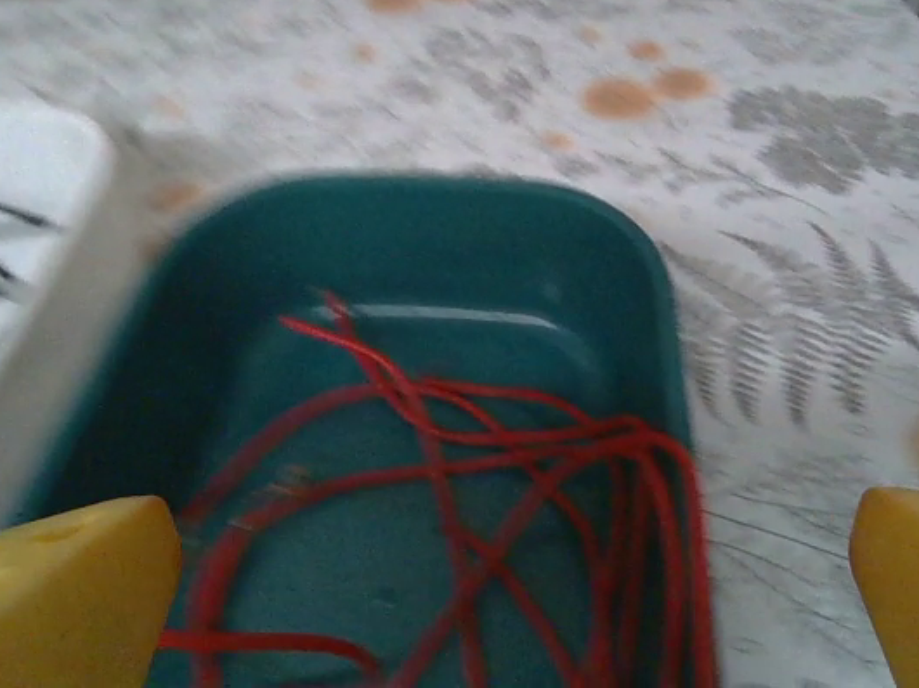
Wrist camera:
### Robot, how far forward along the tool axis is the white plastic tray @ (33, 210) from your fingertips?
22 cm

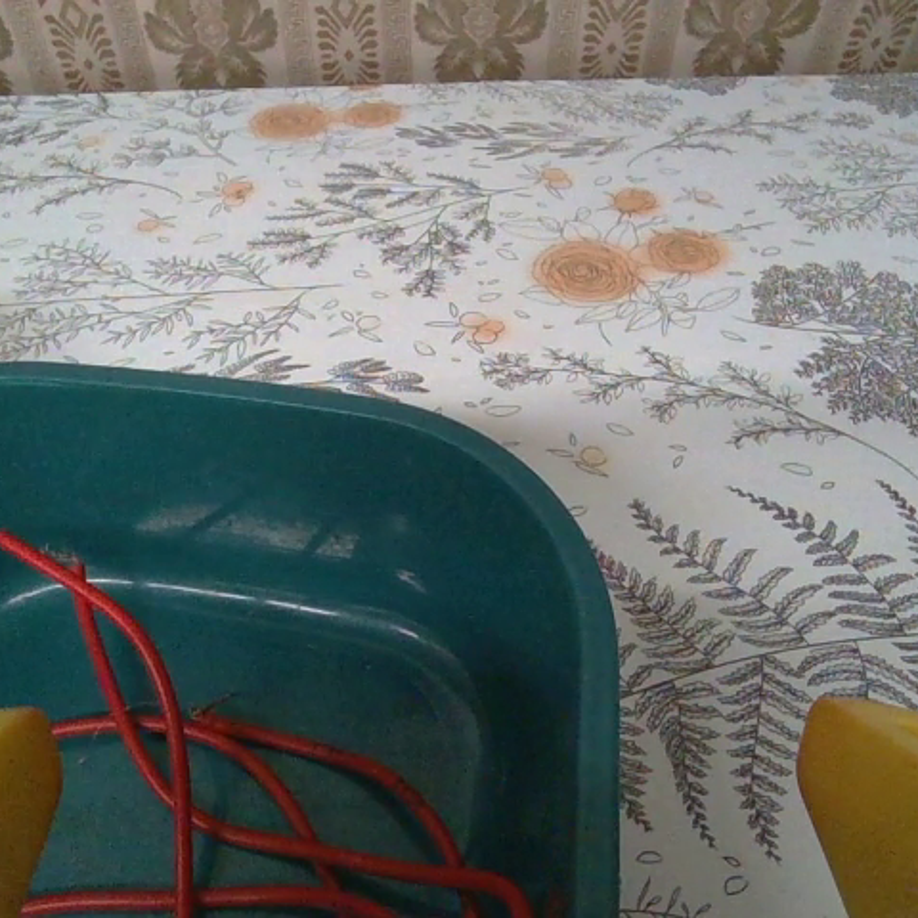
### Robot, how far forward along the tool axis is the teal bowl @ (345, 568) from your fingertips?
7 cm

